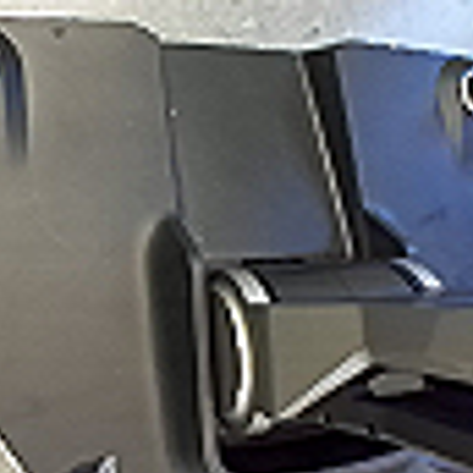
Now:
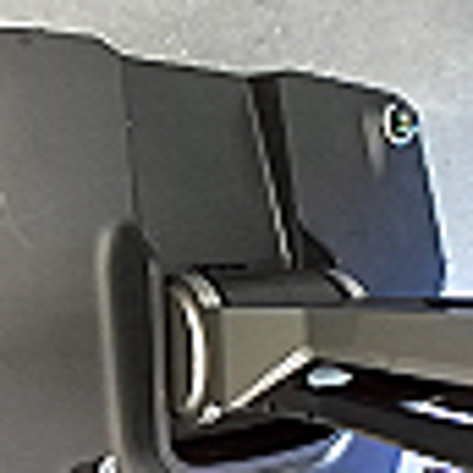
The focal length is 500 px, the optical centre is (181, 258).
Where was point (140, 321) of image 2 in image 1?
[181, 322]
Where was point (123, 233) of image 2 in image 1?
[164, 228]
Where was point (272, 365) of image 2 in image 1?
[327, 371]
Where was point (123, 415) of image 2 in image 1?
[166, 422]
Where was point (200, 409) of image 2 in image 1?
[249, 418]
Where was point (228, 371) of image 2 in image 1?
[277, 376]
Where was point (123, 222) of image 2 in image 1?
[165, 217]
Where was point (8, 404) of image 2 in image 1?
[46, 409]
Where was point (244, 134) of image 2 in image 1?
[299, 115]
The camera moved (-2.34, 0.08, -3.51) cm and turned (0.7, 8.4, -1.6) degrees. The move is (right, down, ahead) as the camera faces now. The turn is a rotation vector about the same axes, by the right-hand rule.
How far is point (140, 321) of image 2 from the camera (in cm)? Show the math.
Same point in image 1: (181, 322)
Lens distortion: small
Corrected for the turn = (181, 322) rotated by (-0.7, -8.4, 1.6) degrees = (105, 328)
Parallax in x = 105 - 140 = -35 px
Pixels from centre = 105 - 181 = -76 px
Depth = (focal length × move right - pixels from centre × move ahead) / parallax = (500 × (-2.34) - (-76) × (-3.51)) / (-35) = (-1170 - 266.76) / (-35) = -1436.76 / (-35) = 41.1 cm
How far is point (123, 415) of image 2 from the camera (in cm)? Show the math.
Same point in image 1: (166, 422)
Lens distortion: small
Corrected for the turn = (166, 422) rotated by (-0.7, -8.4, 1.6) degrees = (87, 430)
Parallax in x = 87 - 123 = -36 px
Pixels from centre = 87 - 181 = -94 px
Depth = (focal length × move right - pixels from centre × move ahead) / parallax = (500 × (-2.34) - (-94) × (-3.51)) / (-36) = (-1170 - 329.94) / (-36) = -1499.94 / (-36) = 41.7 cm
